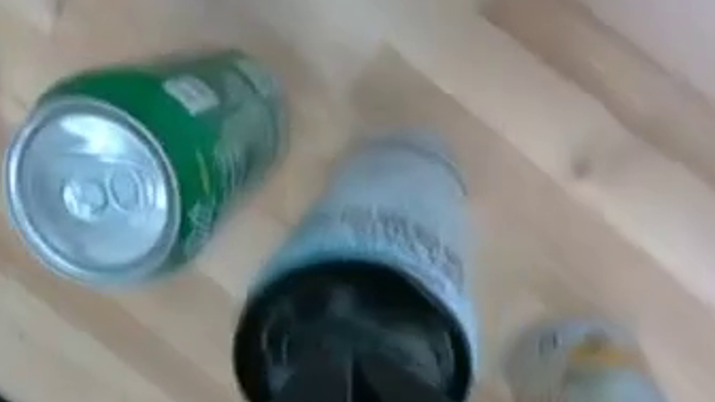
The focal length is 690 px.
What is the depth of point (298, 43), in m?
0.285
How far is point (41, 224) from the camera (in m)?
0.200
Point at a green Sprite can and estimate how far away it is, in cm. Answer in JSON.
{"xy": [150, 141], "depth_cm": 18.6}
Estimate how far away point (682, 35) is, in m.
0.253
